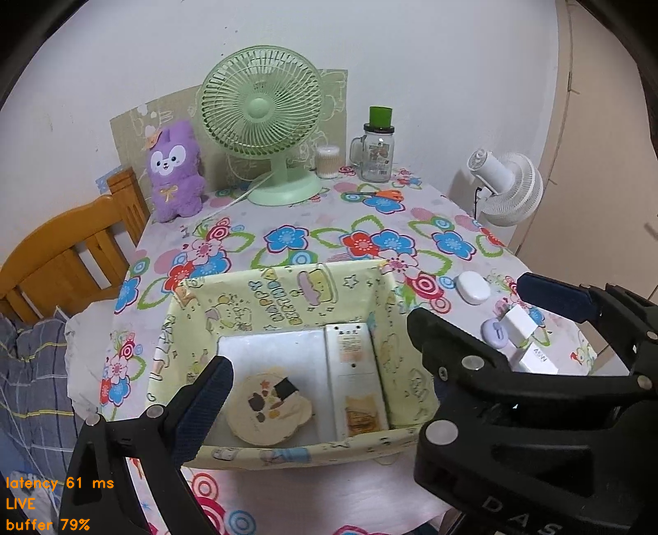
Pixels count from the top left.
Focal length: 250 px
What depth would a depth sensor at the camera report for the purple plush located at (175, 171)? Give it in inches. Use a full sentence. The purple plush located at (175, 171) has a depth from the camera of 16.3 inches.
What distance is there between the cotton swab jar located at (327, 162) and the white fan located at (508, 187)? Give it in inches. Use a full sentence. The distance separating the cotton swab jar located at (327, 162) and the white fan located at (508, 187) is roughly 23.7 inches.
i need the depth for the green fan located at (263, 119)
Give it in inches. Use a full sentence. In camera coordinates, the green fan located at (263, 119) has a depth of 12.9 inches.
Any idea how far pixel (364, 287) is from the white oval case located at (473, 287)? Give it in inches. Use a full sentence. Pixel (364, 287) and the white oval case located at (473, 287) sit about 7.1 inches from each other.
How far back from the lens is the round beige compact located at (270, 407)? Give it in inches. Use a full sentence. Seen from the camera, the round beige compact located at (270, 407) lies at a depth of 8.1 inches.
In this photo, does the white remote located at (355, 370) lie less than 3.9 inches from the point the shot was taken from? No.
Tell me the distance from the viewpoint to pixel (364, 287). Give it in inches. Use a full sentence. From the lens, pixel (364, 287) is about 9.3 inches away.
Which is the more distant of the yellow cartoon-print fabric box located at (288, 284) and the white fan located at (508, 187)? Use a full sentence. Of the yellow cartoon-print fabric box located at (288, 284) and the white fan located at (508, 187), the more distant from the viewpoint is the white fan.
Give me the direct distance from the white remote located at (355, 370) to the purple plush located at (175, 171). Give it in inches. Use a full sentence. Going straight from the white remote located at (355, 370) to the purple plush located at (175, 171) covers 20.1 inches.
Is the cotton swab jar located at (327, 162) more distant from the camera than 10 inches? Yes.
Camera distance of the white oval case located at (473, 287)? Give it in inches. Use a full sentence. Along the camera's viewing axis, the white oval case located at (473, 287) is 12.2 inches out.
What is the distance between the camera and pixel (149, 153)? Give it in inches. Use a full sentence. The distance between the lens and pixel (149, 153) is 15.6 inches.
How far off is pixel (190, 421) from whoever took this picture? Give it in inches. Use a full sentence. Measured from the camera, pixel (190, 421) is 2.7 inches away.
